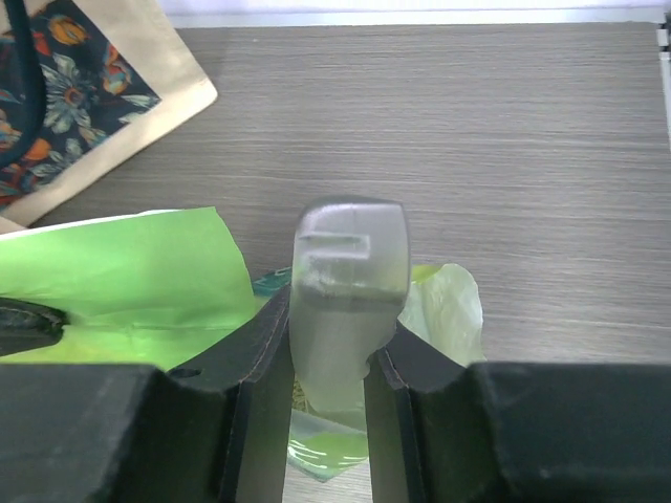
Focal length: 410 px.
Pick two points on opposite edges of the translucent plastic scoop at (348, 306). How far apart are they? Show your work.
Real size ≈ 2.4 cm
Edge pixels: (290, 303), (401, 310)
Size in the image = √((401 − 290)² + (310 − 303)²) = 111 px
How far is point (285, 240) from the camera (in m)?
0.409
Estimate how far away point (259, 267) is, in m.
0.404
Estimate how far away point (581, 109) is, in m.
0.408
